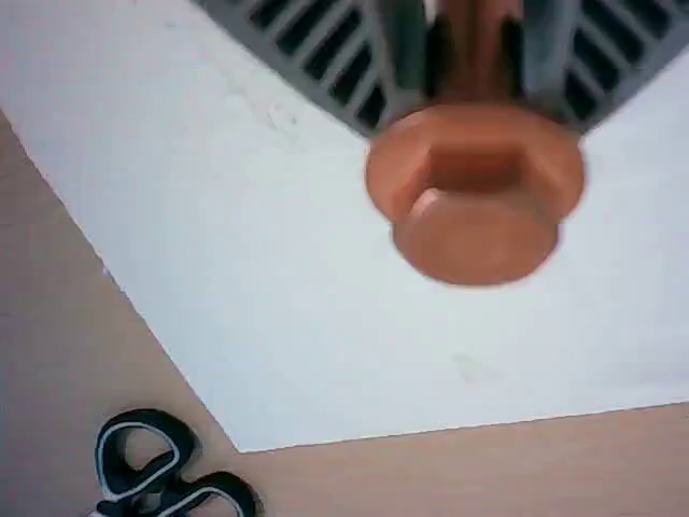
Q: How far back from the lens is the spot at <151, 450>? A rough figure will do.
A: About 21 centimeters.
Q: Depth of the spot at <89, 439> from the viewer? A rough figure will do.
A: About 20 centimeters.
